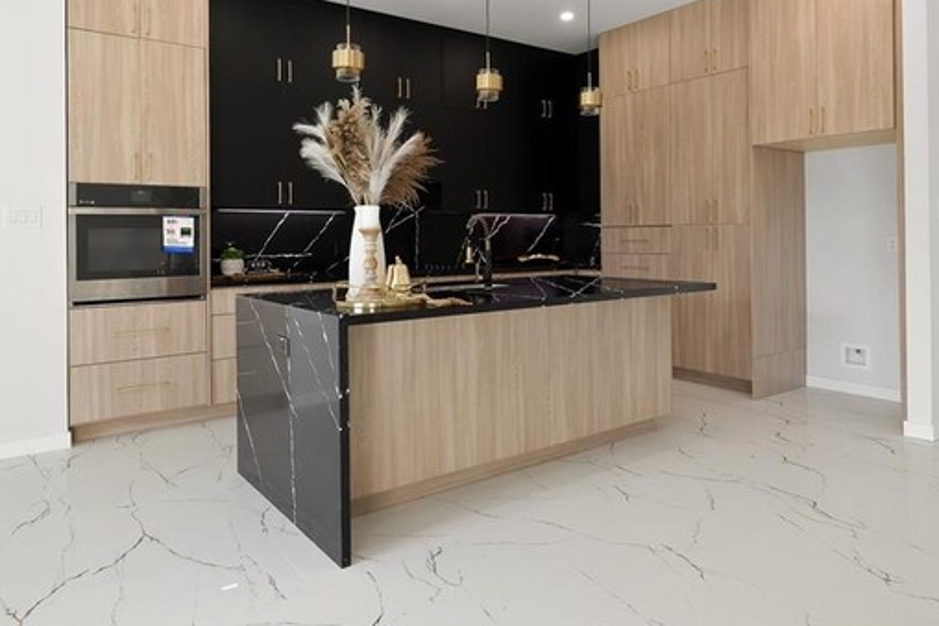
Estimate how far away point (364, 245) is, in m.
2.69
